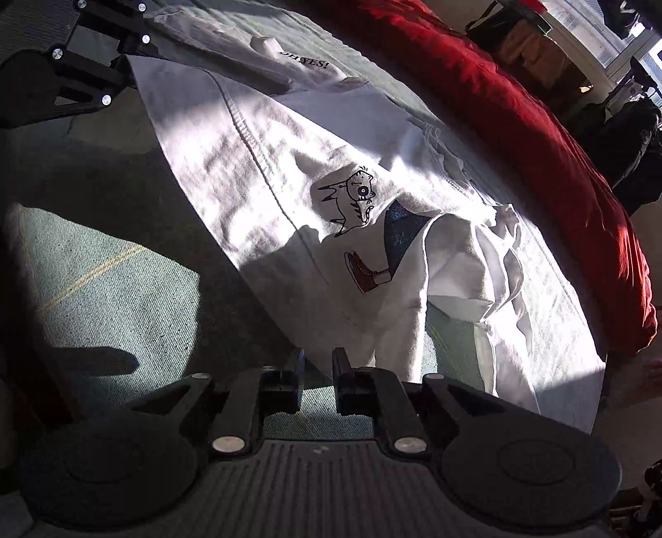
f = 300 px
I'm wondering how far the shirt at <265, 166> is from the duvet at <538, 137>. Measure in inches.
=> 23.5
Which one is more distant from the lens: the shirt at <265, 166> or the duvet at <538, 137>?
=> duvet
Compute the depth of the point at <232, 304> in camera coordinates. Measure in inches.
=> 9.0
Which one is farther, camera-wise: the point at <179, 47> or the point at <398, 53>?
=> point at <398, 53>
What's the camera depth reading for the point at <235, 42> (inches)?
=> 14.8
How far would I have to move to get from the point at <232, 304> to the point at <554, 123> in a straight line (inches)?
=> 36.3
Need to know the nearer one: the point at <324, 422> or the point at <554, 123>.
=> point at <324, 422>
